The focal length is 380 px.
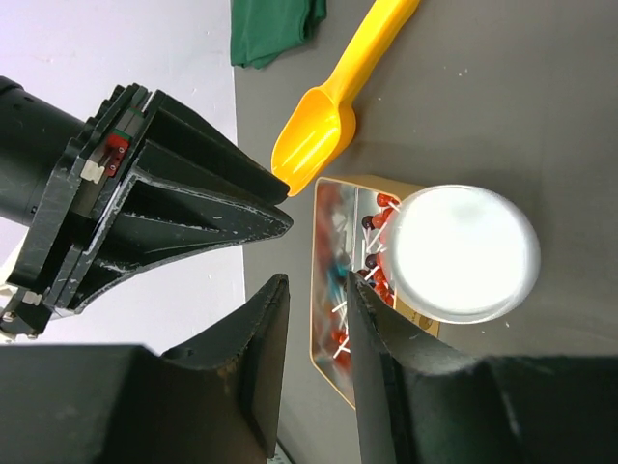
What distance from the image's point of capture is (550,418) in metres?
0.030

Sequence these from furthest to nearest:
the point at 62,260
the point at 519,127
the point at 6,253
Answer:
the point at 6,253 → the point at 519,127 → the point at 62,260

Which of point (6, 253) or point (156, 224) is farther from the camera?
point (6, 253)

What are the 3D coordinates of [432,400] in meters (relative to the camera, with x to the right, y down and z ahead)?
(0.014, 0.020, 0.045)

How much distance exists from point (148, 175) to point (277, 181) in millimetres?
79

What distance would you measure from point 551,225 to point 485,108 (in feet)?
0.277

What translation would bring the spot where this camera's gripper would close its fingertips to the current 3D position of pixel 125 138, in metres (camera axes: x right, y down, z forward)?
(-0.079, -0.058, 0.005)

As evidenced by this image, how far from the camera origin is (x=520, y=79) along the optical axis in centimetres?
21.9

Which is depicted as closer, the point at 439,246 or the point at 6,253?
the point at 439,246

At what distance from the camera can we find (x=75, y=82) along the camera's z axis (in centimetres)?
52.7

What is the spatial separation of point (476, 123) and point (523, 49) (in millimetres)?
48

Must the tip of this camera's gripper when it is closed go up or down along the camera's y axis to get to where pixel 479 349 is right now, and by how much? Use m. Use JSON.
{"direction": "down", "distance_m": 0.064}

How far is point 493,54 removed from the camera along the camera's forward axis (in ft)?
0.760

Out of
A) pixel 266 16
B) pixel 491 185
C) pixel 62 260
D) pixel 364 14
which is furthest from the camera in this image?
pixel 266 16

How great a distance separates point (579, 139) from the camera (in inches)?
7.72

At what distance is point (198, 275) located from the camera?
0.655 meters

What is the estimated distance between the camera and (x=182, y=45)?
0.584 m

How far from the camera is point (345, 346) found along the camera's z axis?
39.1 centimetres

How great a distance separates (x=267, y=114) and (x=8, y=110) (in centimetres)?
39.5

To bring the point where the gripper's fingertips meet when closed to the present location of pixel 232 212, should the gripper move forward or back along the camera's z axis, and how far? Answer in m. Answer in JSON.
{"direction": "forward", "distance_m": 0.026}

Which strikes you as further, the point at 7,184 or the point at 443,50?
the point at 443,50

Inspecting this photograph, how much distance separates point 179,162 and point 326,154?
206 mm

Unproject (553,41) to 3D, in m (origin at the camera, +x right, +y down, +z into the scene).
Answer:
(0.130, -0.103, 0.202)

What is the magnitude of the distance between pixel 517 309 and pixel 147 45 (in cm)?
59.8

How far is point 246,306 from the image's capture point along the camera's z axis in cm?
10.7

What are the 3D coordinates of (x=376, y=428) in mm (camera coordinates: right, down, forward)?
(11, 35, 68)

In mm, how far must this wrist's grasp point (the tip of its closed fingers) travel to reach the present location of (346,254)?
248
